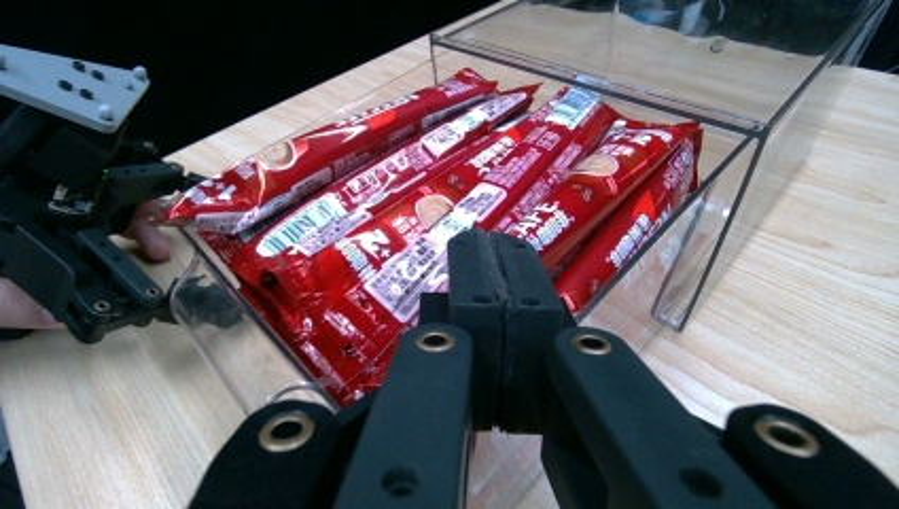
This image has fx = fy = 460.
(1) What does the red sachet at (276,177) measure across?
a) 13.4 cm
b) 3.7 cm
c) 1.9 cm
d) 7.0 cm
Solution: c)
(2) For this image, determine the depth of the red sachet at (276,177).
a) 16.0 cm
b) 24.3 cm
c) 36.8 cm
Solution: a)
